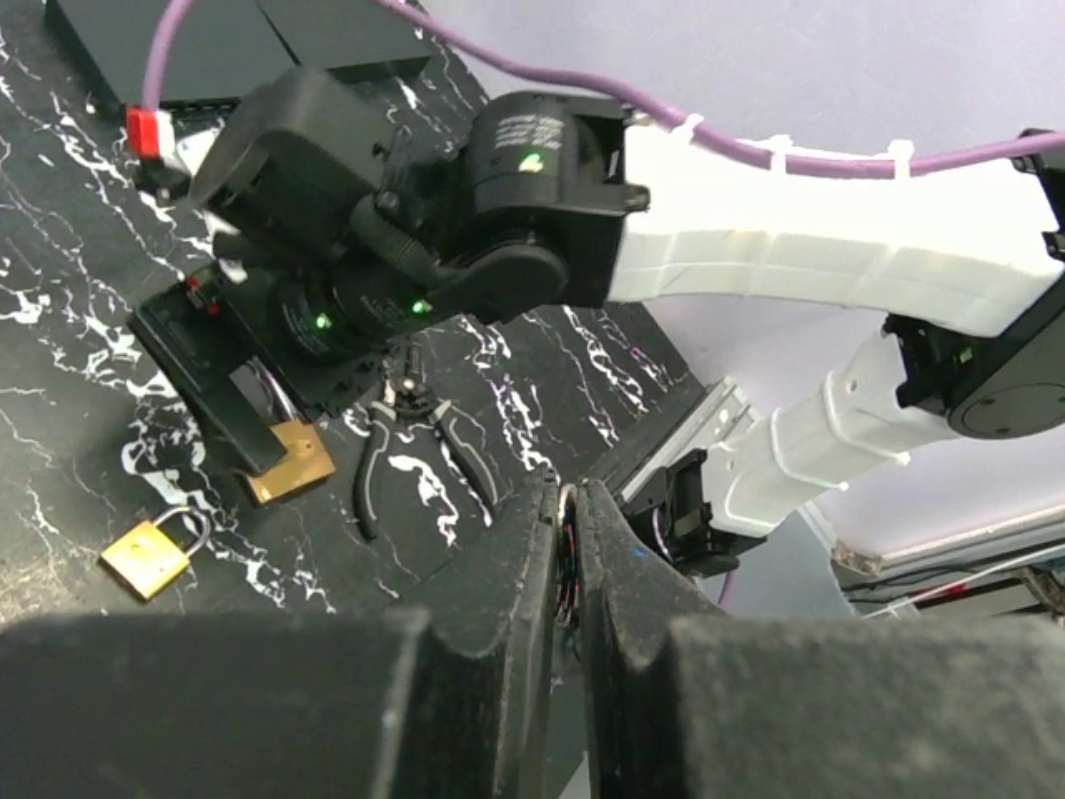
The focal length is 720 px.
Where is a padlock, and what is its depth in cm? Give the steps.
Location: (145, 558)
Opposite edges: (140, 523), (182, 570)
Apparent size = sqrt((182 - 140)^2 + (570 - 523)^2) = 63 px
Actual size ≈ 3.7 cm
Depth = focal length * actual size / apparent size = 720 * 3.7 / 63 = 42.3 cm
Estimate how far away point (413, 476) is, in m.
0.553
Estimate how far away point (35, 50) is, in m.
0.503
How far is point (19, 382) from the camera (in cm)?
41.6
